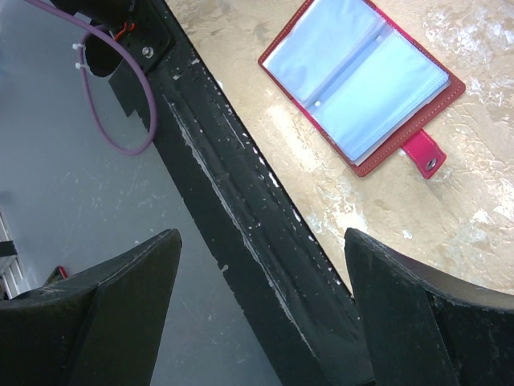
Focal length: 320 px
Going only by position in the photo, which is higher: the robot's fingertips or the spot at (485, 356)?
The robot's fingertips
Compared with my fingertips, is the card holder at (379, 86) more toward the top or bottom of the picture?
Top
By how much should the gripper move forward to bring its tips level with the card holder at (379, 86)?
~15.3 cm
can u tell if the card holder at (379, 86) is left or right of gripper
Right
